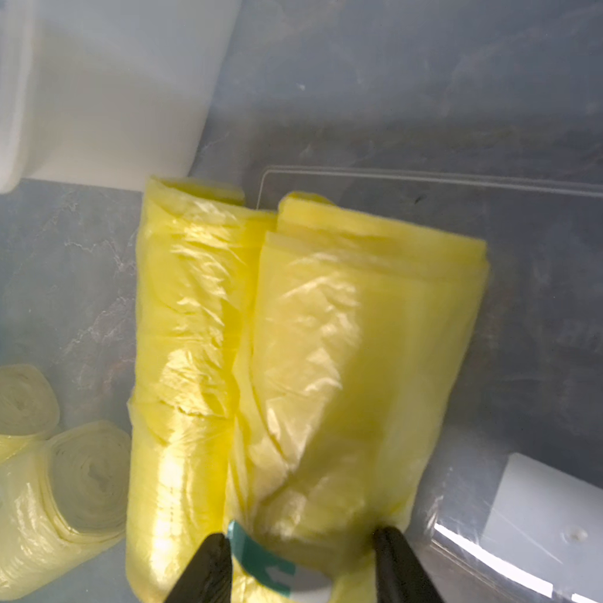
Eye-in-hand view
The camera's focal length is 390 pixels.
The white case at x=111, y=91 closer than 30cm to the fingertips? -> Yes
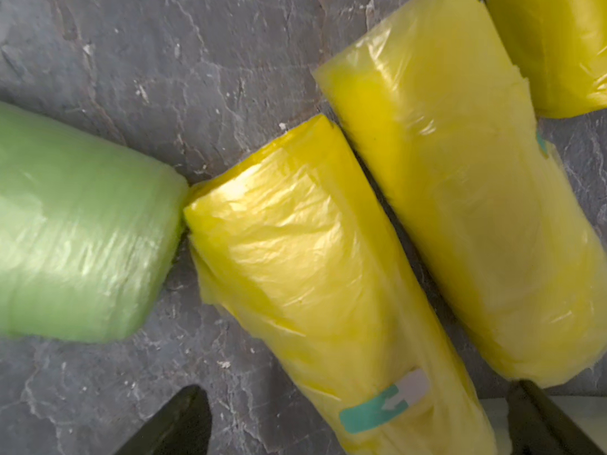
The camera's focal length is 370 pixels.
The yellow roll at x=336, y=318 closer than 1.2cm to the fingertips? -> No
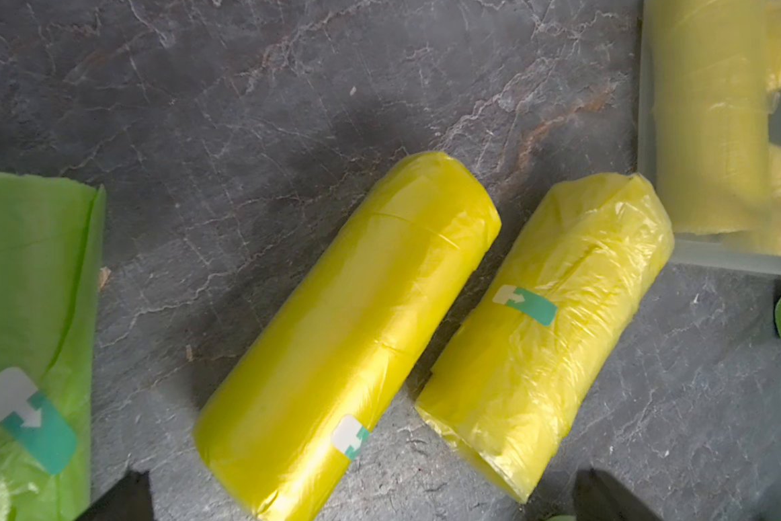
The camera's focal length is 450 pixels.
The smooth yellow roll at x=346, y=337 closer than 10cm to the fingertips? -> Yes
